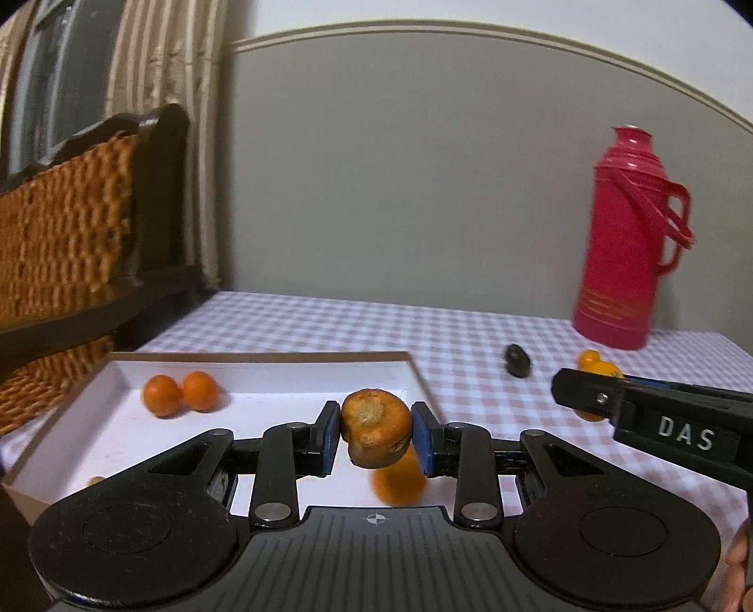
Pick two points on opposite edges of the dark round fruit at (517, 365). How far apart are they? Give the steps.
Real size: about 3.9 cm
Edge pixels: (517, 344), (517, 378)
Size in the image = 378 - 344 = 34 px
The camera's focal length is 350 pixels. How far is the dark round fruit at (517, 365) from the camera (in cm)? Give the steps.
Depth = focal length * real size / size in the image = 350 * 3.9 / 34 = 40.1 cm
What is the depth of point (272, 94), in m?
0.558
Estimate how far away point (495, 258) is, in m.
0.596
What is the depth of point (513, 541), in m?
0.051
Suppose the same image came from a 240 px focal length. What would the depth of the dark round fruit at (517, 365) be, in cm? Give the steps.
Depth = focal length * real size / size in the image = 240 * 3.9 / 34 = 27.5 cm
